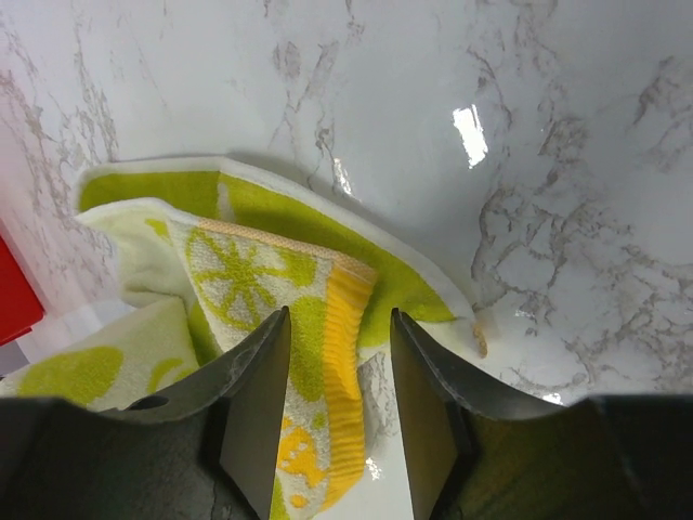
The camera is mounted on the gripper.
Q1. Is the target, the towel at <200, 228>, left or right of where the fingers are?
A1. Left.

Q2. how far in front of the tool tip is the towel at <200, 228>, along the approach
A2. 42 millimetres.

